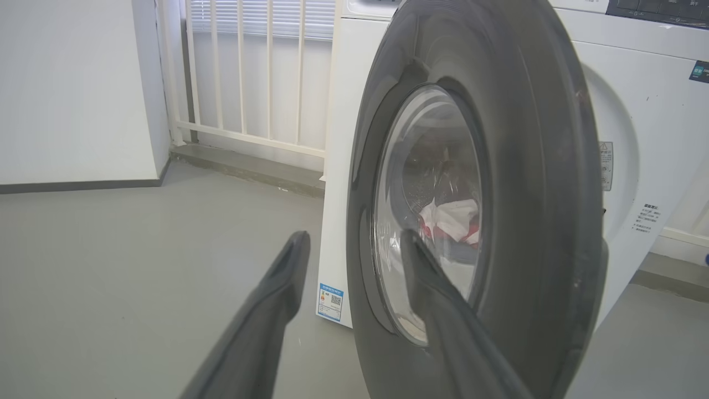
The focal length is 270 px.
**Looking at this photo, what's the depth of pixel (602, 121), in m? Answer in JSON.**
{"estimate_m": 0.40}

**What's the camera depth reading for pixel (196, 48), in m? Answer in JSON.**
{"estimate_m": 1.58}

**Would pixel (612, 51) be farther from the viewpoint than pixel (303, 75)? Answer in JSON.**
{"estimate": false}

